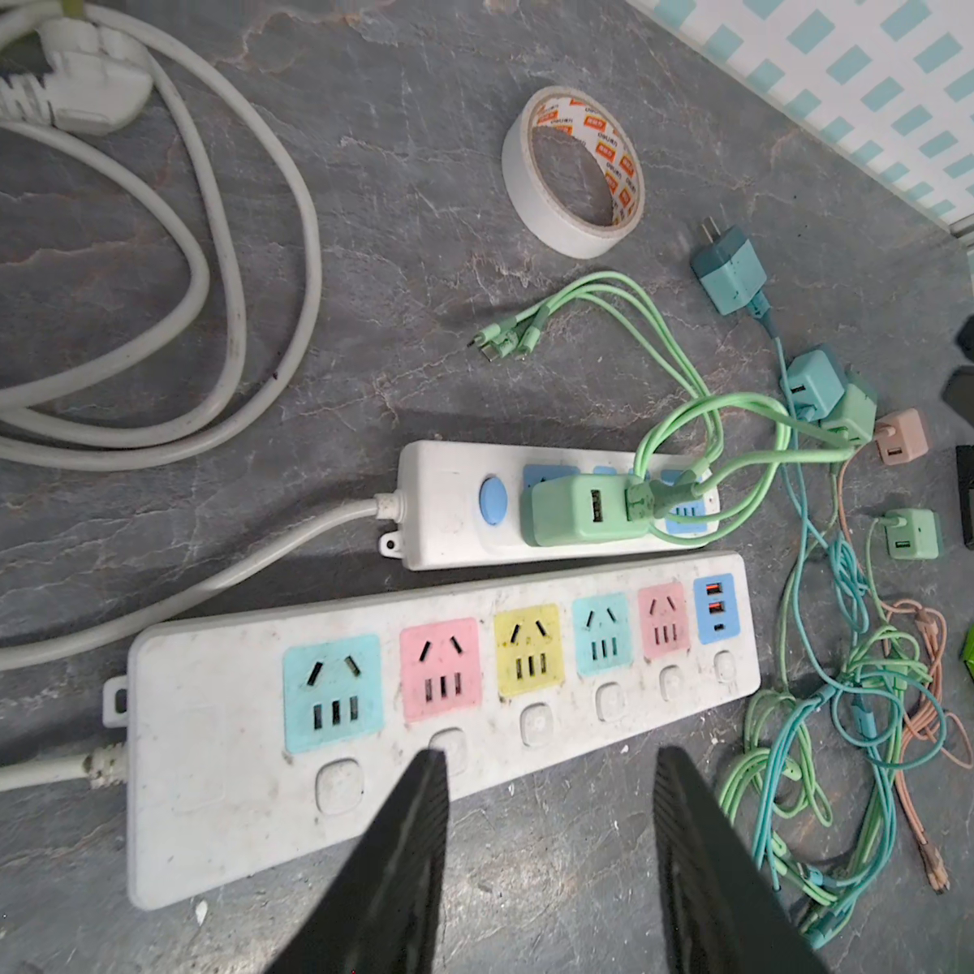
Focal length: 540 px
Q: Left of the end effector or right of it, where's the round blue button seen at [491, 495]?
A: left
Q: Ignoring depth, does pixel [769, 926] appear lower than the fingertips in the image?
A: yes
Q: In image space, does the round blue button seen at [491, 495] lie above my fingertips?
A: yes
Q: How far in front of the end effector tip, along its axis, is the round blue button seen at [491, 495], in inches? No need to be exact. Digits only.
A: 6
